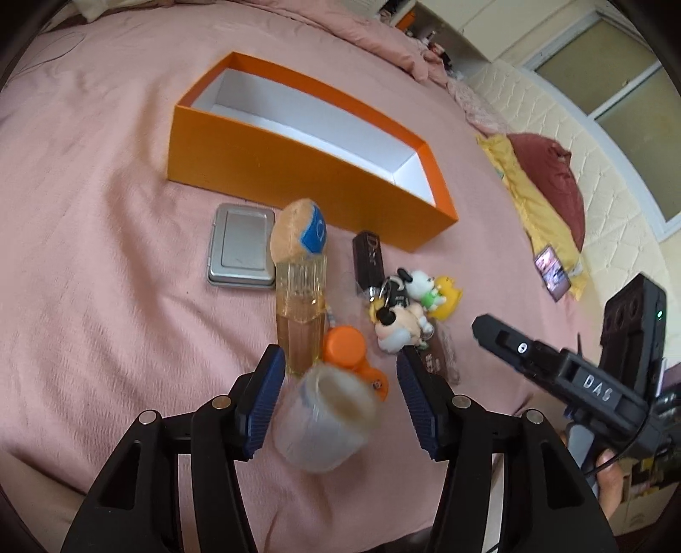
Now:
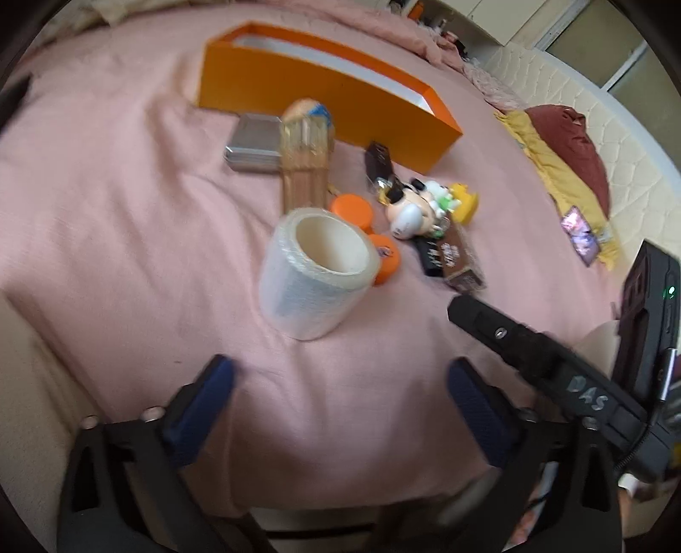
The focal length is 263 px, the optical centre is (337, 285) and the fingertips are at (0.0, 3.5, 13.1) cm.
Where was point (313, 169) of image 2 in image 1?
[313, 319]
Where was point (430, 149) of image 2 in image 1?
[421, 234]
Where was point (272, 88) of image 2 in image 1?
[255, 166]
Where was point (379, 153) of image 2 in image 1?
[370, 249]
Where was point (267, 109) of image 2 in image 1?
[248, 189]
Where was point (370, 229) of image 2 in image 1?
[364, 362]
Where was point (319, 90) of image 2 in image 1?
[310, 176]
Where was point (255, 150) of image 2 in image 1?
[242, 271]
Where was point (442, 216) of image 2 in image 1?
[429, 331]
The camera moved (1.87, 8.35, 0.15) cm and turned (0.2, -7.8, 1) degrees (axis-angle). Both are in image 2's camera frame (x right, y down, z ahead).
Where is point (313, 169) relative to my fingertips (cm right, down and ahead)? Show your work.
Same point in image 1: (313, 319)
Lens distortion: small
Without the rotation = (313, 319) rotated by (-0.2, 7.8, -1) degrees = (349, 320)
Shift in y = 320 - 169 = 151 px
Pixels from centre = 320 - 285 = 35 px
Depth = (focal length * move down - pixels from centre * move ahead) / shift = (263 * 8.35 - 35 * 0.15) / 151 = (2196.05 - 5.25) / 151 = 2190.8 / 151 = 14.5 cm
Right of the camera ≈ -1.4 cm
Down from the camera ≈ -6.9 cm
From the fingertips = (right, down, depth) - fingertips = (-1.4, -6.9, 14.5) - (0.0, 3.5, 13.1) = (-1.4, -10.4, 1.4) cm
If I closed now, would that point be between the fingertips? no
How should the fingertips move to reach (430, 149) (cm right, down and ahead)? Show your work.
Same point in image 1: (421, 234)
Lens distortion: too large to triangulate
Estimated depth ≈ 21.9 cm
Right of the camera ≈ 9.0 cm
Down from the camera ≈ -13.2 cm
From the fingertips = (right, down, depth) - fingertips = (9.0, -13.2, 21.9) - (0.0, 3.5, 13.1) = (9.0, -16.7, 8.8) cm
If I closed now, would that point be between the fingertips? no
